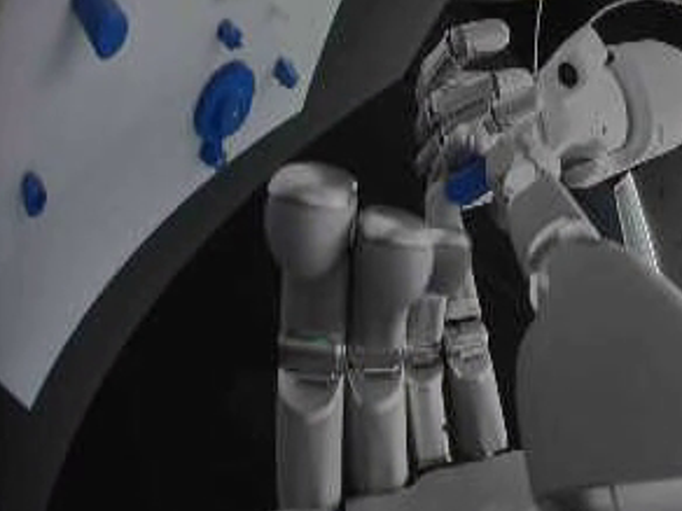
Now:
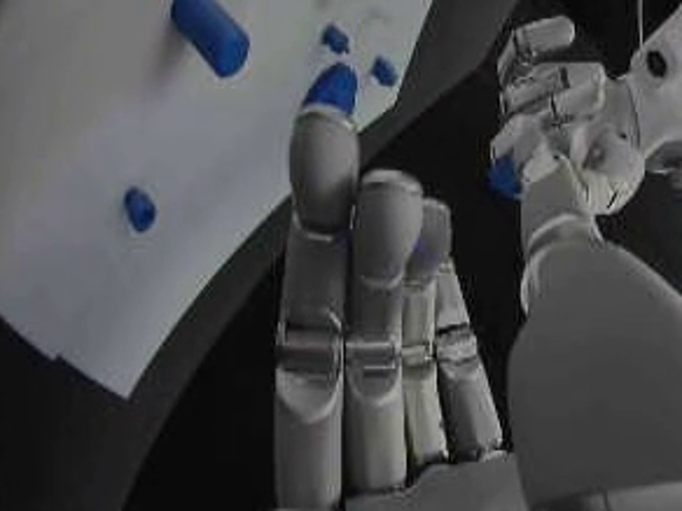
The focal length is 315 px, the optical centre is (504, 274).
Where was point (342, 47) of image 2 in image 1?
[235, 43]
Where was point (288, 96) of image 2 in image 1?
[183, 91]
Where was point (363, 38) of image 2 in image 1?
[261, 36]
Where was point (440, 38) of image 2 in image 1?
[351, 43]
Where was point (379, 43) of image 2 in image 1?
[280, 42]
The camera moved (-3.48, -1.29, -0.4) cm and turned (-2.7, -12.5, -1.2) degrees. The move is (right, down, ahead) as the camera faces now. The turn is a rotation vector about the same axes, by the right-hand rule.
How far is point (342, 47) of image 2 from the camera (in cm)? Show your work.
Same point in image 1: (235, 43)
Lens distortion: too large to triangulate
Depth by eye ≈ 17.9 cm
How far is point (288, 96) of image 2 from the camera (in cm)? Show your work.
Same point in image 1: (183, 91)
Lens distortion: too large to triangulate
Depth by eye ≈ 18.0 cm
